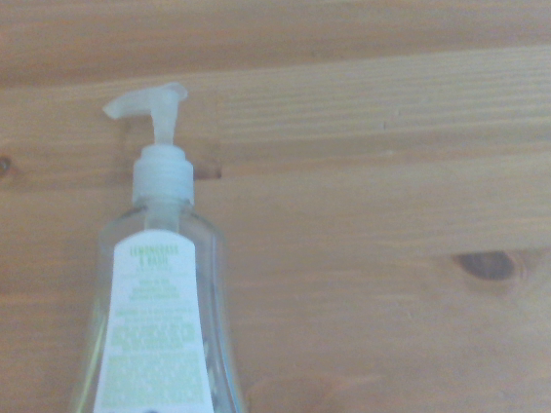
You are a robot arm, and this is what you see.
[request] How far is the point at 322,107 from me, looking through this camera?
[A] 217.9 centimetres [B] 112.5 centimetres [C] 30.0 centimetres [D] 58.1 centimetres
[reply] [C] 30.0 centimetres
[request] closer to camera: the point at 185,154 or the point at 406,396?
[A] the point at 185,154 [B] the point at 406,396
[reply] [B] the point at 406,396
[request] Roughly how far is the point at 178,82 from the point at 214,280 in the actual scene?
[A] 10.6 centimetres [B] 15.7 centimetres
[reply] [A] 10.6 centimetres
